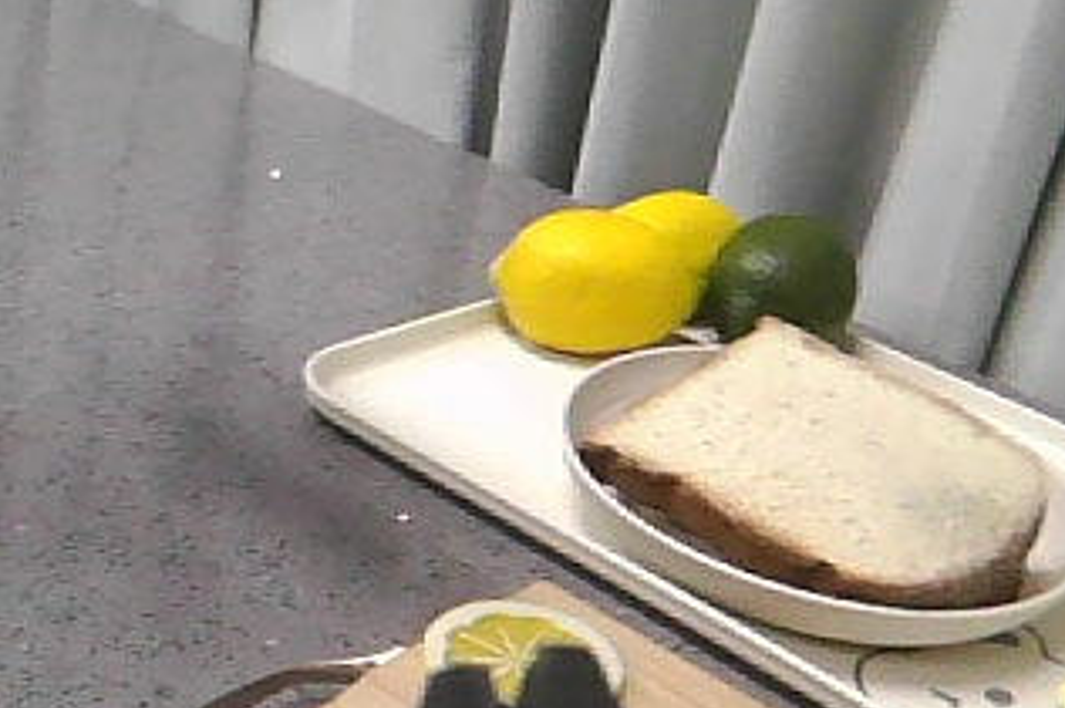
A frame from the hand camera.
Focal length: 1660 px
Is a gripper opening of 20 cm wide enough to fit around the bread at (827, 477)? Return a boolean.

true

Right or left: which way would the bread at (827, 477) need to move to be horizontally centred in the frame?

left

